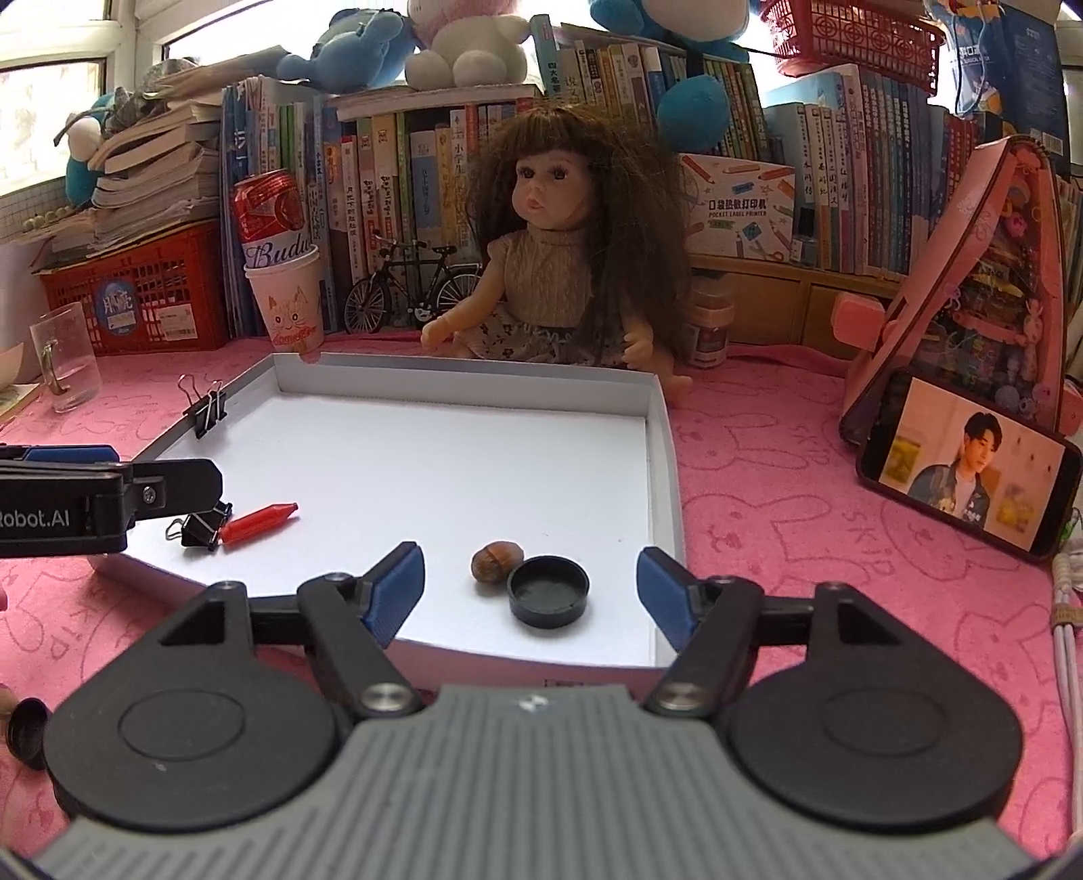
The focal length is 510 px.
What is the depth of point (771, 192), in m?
0.403
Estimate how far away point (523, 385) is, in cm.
34.8
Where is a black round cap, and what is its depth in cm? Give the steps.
Position in the image: (547, 587)
Edge pixels: (508, 592), (587, 592)
Span in pixels = 587 - 508 = 79 px
Physical span ~ 3.4 cm
Depth = focal length * physical span / span in pixels = 510 * 3.4 / 79 = 21.9 cm
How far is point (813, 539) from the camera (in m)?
0.239
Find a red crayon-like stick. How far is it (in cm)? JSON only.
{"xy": [264, 520], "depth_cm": 23.5}
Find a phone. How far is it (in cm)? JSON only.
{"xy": [945, 453], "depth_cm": 24.1}
